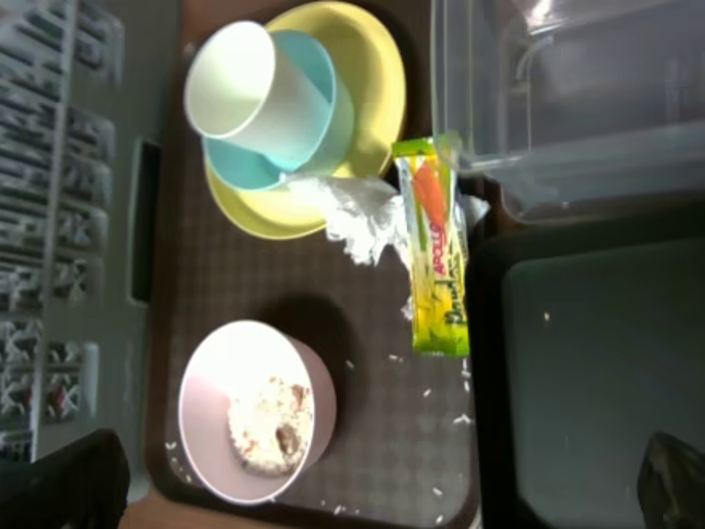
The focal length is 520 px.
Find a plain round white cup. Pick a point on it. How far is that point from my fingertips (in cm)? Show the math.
Where the fingertips would meet: pixel (375, 477), depth ≈ 9.5 cm
Plain round white cup: pixel (265, 121), depth ≈ 32.5 cm
Forward = object depth − fingertip depth = 32.5 − 9.5 = 23.0 cm
Right of the fingertips ≈ -6.9 cm
Down from the fingertips ≈ -13.8 cm
Straight-line distance = √(forward² + right² + down²) = √(23.0² + (-6.9)² + (-13.8)²) = 27.7 cm
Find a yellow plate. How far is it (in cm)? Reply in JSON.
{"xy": [269, 215], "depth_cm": 41.1}
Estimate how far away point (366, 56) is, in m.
0.383
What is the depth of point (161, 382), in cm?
44.9
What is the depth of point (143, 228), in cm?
46.1
